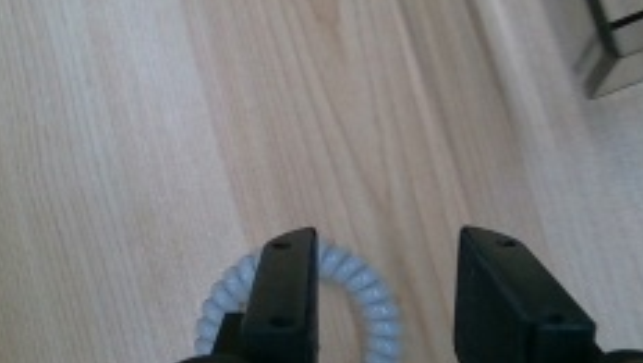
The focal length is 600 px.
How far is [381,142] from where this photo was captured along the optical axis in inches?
6.43

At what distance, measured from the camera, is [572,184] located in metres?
0.157

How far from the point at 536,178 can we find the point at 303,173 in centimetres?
6.2

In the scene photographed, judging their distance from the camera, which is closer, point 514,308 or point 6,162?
point 514,308

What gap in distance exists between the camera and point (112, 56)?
174 mm

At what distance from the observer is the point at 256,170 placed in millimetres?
165

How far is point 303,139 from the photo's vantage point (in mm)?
165

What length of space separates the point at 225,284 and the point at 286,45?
67 millimetres

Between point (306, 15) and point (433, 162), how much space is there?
0.054 m

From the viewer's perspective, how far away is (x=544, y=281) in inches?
3.20

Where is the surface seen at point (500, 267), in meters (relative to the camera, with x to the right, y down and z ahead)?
(0.026, 0.013, 0.086)

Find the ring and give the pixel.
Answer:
(378, 342)

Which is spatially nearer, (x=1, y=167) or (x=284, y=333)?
(x=284, y=333)

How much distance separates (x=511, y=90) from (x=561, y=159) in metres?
0.023

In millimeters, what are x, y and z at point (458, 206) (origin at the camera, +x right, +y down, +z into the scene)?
(36, 7, 159)

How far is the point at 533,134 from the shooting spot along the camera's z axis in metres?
0.160

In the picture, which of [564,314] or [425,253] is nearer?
[564,314]

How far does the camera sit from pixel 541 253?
0.155m
